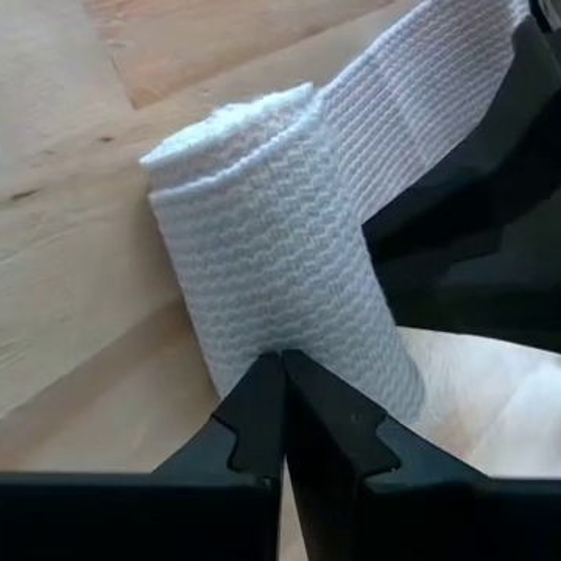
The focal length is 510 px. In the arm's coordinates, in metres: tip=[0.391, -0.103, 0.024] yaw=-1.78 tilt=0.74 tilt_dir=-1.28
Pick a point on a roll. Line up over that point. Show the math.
Roll: pixel (271, 267)
Going straight down, the gripper lands at: (203, 357)
Error right in the image ≈ -0.004 m
Error up in the image ≈ 0.023 m
Image right, in the arm's axes = (cos(yaw), sin(yaw)) = (cos(-1.78), sin(-1.78)) = (-0.208, -0.978)
Image up, in the arm's axes = (-sin(yaw), cos(yaw)) = (0.978, -0.208)
Move = error right · image right + error up · image up = -0.004 · (-0.208, -0.978) + 0.023 · (0.978, -0.208) = (0.023, -0.001) m
Target = tip + move = (0.391, -0.103) + (0.023, -0.001) = (0.414, -0.104) m
Length of the move = √(0.023² + (-0.001)²) = 0.023 m
Already lined up (within 0.02 m)? 0.023 ≥ 0.02, so no
